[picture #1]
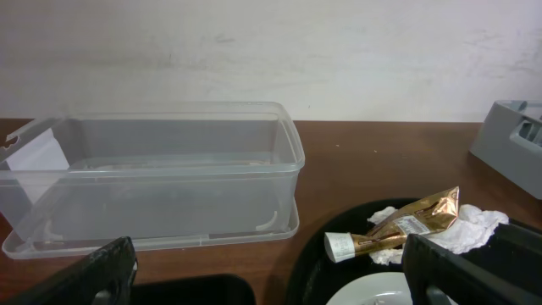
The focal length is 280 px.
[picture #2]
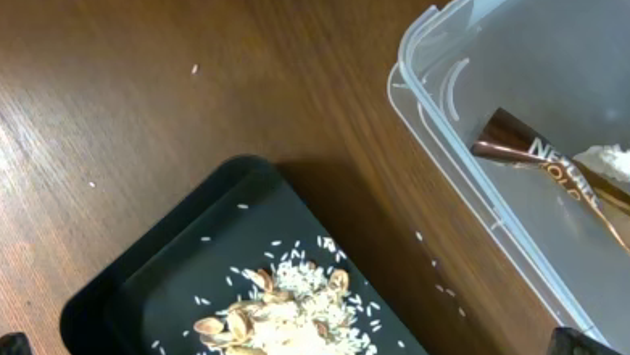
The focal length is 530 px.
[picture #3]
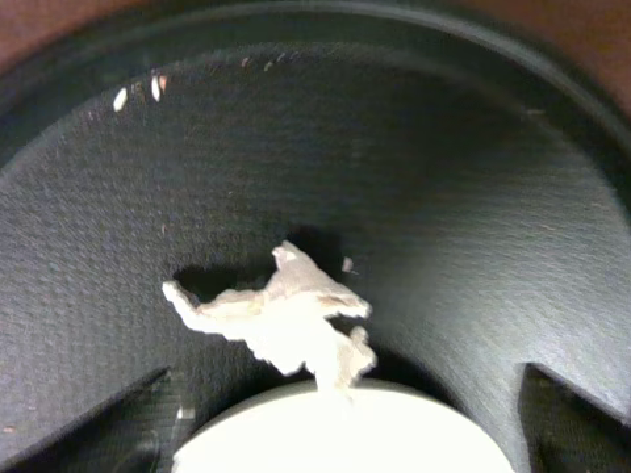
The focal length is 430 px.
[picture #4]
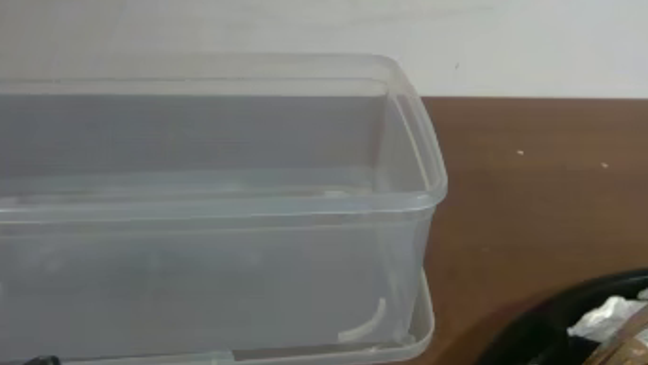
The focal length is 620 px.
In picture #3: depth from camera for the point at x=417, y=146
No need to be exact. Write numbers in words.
One hundred sixty-six millimetres.
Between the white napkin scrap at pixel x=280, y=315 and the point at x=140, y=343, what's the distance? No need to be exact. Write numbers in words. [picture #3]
Sixty-seven millimetres.
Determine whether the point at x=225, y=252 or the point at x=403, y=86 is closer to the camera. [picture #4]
The point at x=225, y=252.
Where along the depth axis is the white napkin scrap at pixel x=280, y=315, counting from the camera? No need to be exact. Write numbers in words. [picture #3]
One hundred fifty-six millimetres.
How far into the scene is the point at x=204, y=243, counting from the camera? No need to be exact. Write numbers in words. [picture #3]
One hundred seventy-two millimetres.
